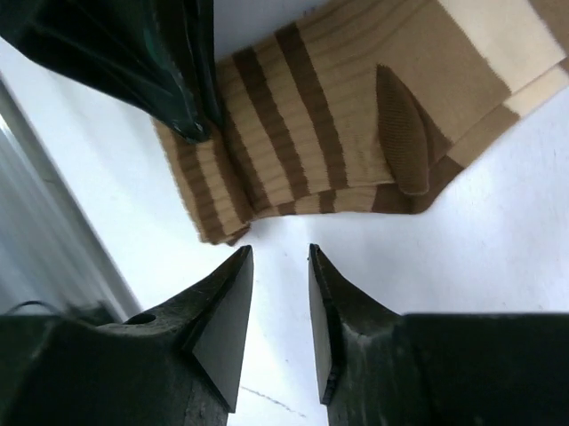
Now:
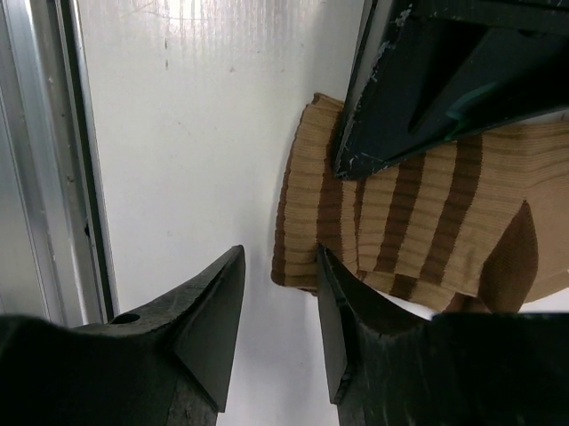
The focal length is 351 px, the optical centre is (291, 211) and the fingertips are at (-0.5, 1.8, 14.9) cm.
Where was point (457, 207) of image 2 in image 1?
[319, 108]
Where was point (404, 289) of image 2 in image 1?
[328, 204]
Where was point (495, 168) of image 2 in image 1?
[325, 53]
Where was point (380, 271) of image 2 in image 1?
[302, 196]
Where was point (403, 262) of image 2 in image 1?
[312, 180]
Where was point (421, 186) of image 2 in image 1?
[279, 108]
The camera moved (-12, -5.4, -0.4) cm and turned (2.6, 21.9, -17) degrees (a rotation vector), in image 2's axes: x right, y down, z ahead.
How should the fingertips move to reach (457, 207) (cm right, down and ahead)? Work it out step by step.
Same point in image 1: (319, 108)
Lens distortion: small
Without the rotation = (319, 108) rotated by (-2.6, -21.9, 17) degrees = (212, 115)
Parallax in x = 212 − 457 = -245 px
Pixels from centre = 212 − 291 = -79 px
Depth = (focal length × move right − pixels from centre × move ahead) ÷ parallax = (351 × (-12) − (-79) × (-0.4)) ÷ (-245) = (-4212 − 31.6) ÷ (-245) = -4243.6 ÷ (-245) = 17.3 cm
Right of the camera = (x − centre x) × depth ÷ focal length = (457 − 291) × 17.3 ÷ 351 = 8.2 cm
Down from the camera = (y − centre y) × depth ÷ focal length = (207 − 211) × 17.3 ÷ 351 = -0.2 cm
From the fingertips = (right, down, depth) − fingertips = (8.2, -0.2, 17.3) − (-0.5, 1.8, 14.9) = (8.7, -2.0, 2.4) cm
Between the fingers? no
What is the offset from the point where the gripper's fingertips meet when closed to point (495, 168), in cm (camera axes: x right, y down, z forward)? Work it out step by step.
Same point in image 1: (325, 53)
Lens distortion: small
Without the rotation = (325, 53) rotated by (-2.6, -21.9, 17) degrees = (234, 67)
Parallax in x = 234 − 495 = -261 px
Pixels from centre = 234 − 291 = -57 px
Depth = (focal length × move right − pixels from centre × move ahead) ÷ parallax = (351 × (-12) − (-57) × (-0.4)) ÷ (-261) = (-4212 − 22.8) ÷ (-261) = -4234.8 ÷ (-261) = 16.2 cm
Right of the camera = (x − centre x) × depth ÷ focal length = (495 − 291) × 16.2 ÷ 351 = 9.4 cm
Down from the camera = (y − centre y) × depth ÷ focal length = (168 − 211) × 16.2 ÷ 351 = -2.0 cm
From the fingertips = (right, down, depth) − fingertips = (9.4, -2.0, 16.2) − (-0.5, 1.8, 14.9) = (9.9, -3.8, 1.3) cm
Between the fingers? no
